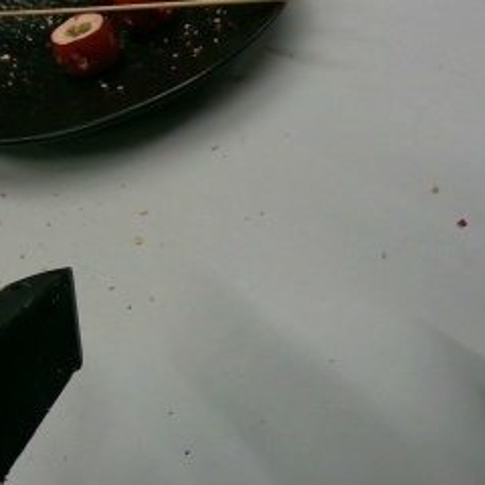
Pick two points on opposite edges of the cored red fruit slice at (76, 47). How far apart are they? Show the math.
Physical size ≈ 2.9 cm
Opposite edges: (55, 56), (113, 33)
Size in the image = √((113 - 55)² + (56 - 33)²) = 62 px
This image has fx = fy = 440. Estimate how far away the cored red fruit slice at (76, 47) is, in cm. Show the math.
Depth = focal length × physical size / size in the image = 440 × 2.9 / 62 = 20.6 cm
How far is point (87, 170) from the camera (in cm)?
18.5
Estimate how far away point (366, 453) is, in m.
0.104
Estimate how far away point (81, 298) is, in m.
0.147
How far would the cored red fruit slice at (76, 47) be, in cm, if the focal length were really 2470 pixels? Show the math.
Depth = focal length × physical size / size in the image = 2470 × 2.9 / 62 = 115.5 cm
